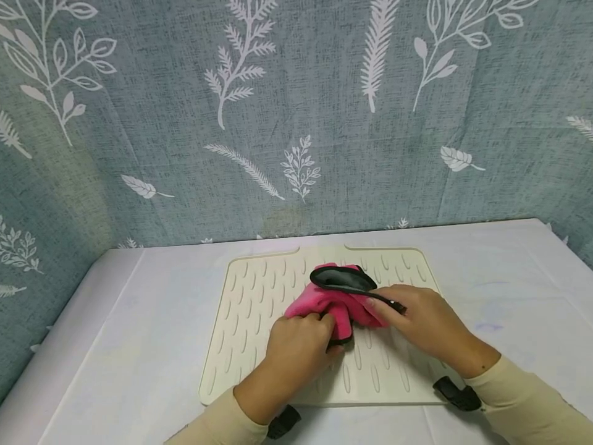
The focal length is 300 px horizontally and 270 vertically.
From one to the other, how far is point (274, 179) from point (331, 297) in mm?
279

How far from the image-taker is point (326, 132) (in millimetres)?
540

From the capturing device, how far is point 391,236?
65.8cm

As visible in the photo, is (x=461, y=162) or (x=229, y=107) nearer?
(x=229, y=107)

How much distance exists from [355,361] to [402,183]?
0.379 metres

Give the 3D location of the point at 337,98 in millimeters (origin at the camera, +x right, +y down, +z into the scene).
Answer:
(69, -231, 506)

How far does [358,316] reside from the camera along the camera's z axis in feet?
1.527

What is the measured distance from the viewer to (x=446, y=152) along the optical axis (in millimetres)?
570

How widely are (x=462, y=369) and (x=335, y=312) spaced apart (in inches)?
6.97

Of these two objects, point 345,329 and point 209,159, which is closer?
point 345,329

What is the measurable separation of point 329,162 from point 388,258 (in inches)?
9.56

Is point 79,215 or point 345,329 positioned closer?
point 345,329

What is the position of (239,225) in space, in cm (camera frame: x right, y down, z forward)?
(-12.9, 0.8, 67.2)

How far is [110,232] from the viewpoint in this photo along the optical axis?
0.684 meters

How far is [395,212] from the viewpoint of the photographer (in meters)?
0.656

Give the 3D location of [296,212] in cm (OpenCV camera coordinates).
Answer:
(0.0, -2.4, 65.1)

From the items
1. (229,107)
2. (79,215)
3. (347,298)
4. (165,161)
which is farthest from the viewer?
(79,215)

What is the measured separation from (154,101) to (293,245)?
396 mm

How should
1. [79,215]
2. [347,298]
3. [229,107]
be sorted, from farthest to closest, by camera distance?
[79,215], [229,107], [347,298]

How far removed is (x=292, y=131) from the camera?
1.767 ft

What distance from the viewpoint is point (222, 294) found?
1.895ft

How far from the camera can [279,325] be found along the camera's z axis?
0.406 metres

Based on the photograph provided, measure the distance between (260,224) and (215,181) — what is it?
0.471 feet
